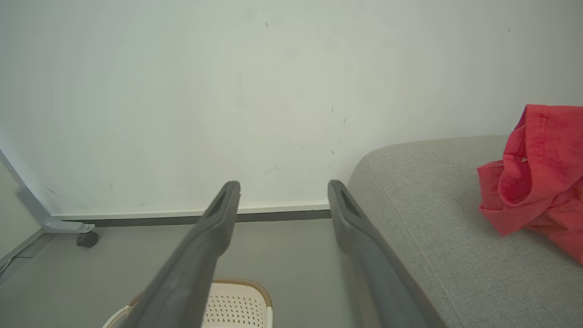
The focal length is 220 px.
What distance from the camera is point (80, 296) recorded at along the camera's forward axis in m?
0.598

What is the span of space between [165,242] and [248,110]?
54.1 centimetres

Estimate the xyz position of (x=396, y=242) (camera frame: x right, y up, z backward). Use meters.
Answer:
(0.145, -0.085, -0.306)

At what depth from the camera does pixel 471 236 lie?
0.249 meters

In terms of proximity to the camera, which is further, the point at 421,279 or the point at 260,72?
the point at 260,72

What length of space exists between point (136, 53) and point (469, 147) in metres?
0.762

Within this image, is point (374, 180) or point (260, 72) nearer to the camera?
point (374, 180)

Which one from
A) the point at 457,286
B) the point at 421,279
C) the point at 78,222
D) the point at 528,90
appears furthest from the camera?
the point at 78,222

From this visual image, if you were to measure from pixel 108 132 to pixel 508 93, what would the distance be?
1089mm

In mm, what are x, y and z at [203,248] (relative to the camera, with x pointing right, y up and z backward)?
(-29, -22, -72)

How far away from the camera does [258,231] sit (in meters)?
0.751

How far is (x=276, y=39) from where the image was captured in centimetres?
49.6

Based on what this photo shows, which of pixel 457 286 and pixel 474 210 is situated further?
pixel 474 210

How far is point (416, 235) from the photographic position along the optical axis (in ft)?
0.933

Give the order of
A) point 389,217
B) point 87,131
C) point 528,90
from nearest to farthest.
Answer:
point 389,217, point 528,90, point 87,131

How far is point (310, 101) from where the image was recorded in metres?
0.563

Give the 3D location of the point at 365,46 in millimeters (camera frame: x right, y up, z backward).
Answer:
(166, 304, -492)

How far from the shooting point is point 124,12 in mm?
481

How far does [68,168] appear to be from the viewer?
0.720 meters

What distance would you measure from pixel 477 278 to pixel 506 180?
0.335 feet

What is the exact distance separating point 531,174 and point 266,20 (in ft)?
1.733

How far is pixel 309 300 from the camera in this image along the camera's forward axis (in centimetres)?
54.1

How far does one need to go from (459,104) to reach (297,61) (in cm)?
41.6
